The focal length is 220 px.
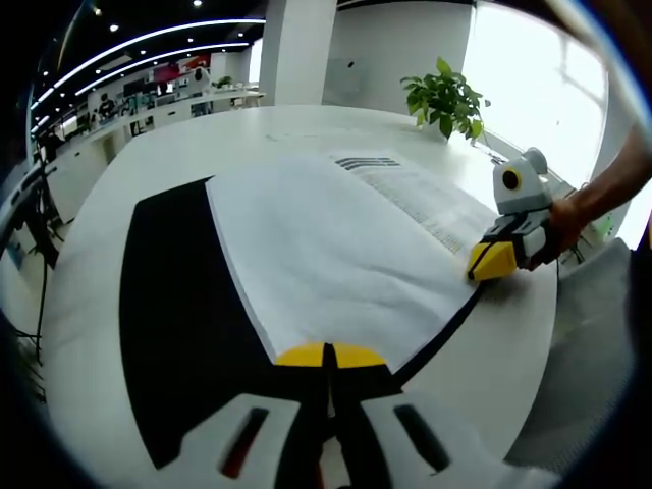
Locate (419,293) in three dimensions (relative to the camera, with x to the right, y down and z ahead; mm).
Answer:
(71, 39, 154)

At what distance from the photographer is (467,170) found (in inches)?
18.49

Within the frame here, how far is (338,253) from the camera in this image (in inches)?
7.02

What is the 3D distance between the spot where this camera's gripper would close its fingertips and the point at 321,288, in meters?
0.045

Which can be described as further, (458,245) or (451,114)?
(451,114)

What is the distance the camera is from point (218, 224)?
0.631 ft

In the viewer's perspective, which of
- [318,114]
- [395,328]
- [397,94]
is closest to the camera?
[395,328]

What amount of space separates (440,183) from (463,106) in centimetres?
56.0

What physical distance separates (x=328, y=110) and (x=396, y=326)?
0.978 m

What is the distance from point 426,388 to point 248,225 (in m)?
0.199

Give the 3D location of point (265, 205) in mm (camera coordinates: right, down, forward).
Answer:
(-67, -42, 220)

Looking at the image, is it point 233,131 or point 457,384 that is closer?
point 457,384

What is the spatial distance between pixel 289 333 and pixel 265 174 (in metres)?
0.219

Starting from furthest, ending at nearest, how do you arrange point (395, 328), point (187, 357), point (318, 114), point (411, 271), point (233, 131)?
point (318, 114) > point (233, 131) > point (411, 271) > point (395, 328) > point (187, 357)

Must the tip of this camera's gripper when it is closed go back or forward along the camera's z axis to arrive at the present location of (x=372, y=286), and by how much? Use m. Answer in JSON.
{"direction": "forward", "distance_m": 0.040}

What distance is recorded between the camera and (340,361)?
8.0 cm

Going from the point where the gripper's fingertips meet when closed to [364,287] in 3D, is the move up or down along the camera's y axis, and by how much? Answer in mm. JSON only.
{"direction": "up", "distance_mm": 27}

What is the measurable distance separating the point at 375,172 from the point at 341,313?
9.31 inches

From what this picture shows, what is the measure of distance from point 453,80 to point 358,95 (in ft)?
8.428

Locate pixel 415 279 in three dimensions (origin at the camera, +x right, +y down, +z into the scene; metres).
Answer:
(0.071, 0.029, 0.163)

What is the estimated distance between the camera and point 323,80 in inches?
92.30

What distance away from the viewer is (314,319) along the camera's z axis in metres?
0.133

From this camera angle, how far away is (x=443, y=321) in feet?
0.452

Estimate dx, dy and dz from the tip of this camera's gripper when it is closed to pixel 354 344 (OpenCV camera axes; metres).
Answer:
(0.013, 0.004, 0.007)

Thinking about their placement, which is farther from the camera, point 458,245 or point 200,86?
point 200,86

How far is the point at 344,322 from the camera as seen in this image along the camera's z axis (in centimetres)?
13.3

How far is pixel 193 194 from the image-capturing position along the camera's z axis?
0.751ft
